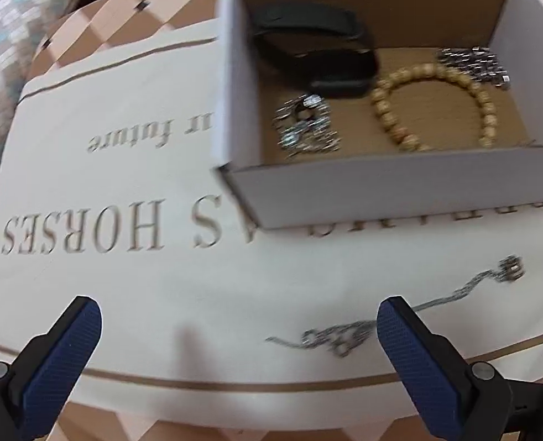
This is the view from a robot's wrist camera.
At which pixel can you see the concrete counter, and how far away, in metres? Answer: I don't see any concrete counter in this image.
